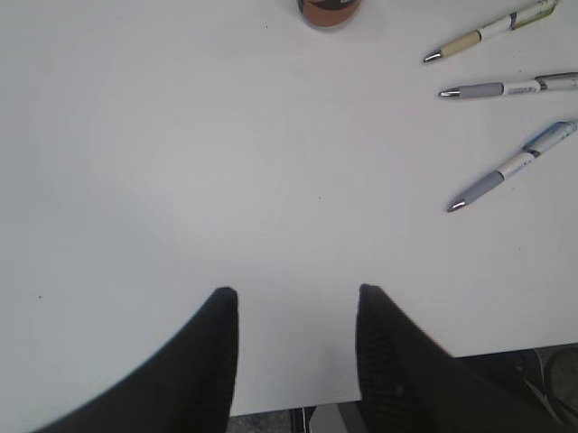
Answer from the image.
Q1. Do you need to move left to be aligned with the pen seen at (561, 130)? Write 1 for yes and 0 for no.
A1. 0

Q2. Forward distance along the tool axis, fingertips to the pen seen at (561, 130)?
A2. ~291mm.

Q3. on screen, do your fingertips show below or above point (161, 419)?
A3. Above.

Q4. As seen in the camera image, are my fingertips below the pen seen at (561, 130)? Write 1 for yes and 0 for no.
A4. 1.

